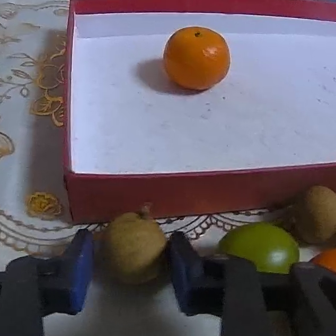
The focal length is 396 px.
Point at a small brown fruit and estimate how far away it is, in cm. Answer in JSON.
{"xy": [134, 248], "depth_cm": 13.6}
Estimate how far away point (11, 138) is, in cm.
22.3
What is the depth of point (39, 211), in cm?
18.6
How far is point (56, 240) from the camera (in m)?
0.174
